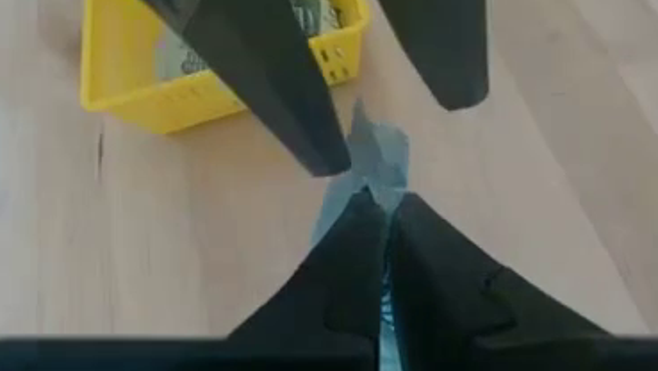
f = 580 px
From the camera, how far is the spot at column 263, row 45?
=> About 9.6 centimeters from the camera.
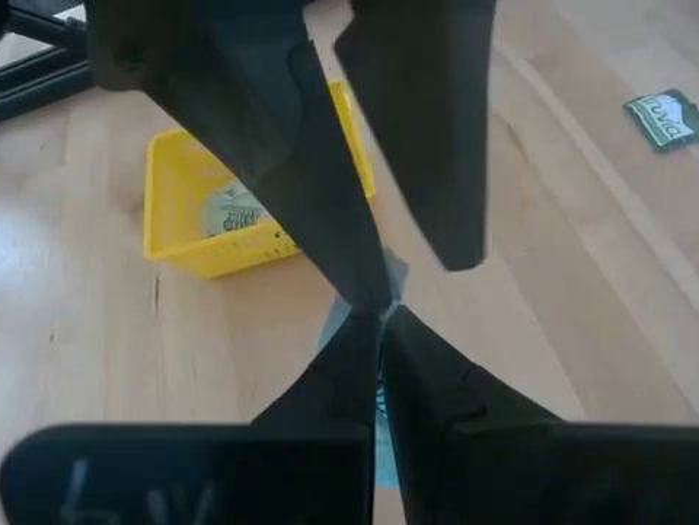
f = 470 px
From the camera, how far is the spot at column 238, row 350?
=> About 31.1 centimeters from the camera.
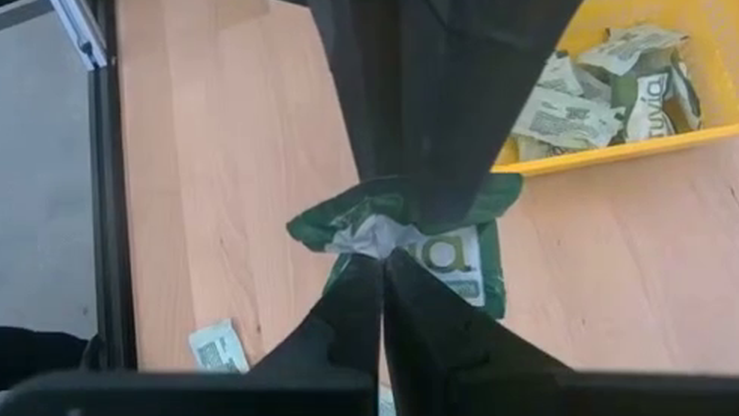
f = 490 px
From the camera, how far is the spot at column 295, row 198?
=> About 34.6 centimeters from the camera.
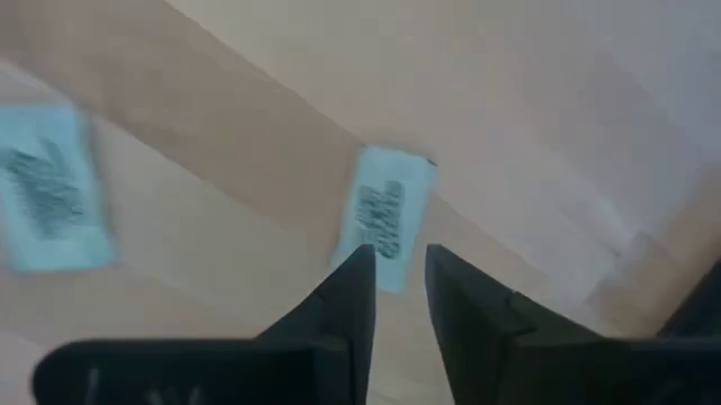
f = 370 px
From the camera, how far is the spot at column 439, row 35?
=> About 14.6 centimeters from the camera.
